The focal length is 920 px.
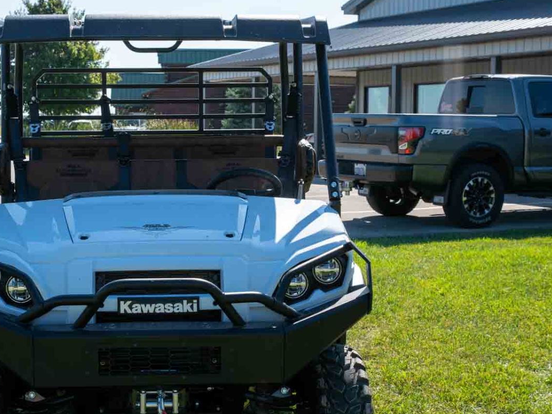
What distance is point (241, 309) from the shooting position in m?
3.38

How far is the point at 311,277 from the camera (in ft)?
11.6

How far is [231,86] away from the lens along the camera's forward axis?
16.9 ft

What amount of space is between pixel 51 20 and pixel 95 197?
2.85ft

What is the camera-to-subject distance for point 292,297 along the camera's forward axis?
11.4 ft

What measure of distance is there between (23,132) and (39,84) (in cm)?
68

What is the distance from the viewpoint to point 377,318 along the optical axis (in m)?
6.79

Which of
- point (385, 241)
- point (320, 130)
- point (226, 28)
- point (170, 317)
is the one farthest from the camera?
point (385, 241)

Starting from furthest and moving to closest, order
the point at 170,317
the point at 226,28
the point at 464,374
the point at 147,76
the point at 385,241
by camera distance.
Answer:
the point at 147,76 → the point at 385,241 → the point at 464,374 → the point at 226,28 → the point at 170,317

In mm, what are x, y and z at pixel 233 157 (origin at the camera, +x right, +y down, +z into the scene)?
(-229, -269, 4975)

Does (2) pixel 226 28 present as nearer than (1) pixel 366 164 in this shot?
Yes

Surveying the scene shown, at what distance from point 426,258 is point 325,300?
5.83 meters

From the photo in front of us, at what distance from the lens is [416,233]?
1132cm

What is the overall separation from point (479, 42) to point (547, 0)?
14.4 ft

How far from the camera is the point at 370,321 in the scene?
6.72 metres

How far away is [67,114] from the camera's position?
587 centimetres

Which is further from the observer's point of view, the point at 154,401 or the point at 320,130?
the point at 320,130

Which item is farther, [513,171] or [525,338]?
[513,171]

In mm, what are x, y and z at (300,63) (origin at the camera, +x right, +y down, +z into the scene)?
(139, -820, 5305)

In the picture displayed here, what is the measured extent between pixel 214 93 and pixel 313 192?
33.1 feet

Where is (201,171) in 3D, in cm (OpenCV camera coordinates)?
(-40, -19, 487)

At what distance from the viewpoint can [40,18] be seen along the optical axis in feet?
13.9

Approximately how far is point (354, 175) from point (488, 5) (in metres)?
13.2
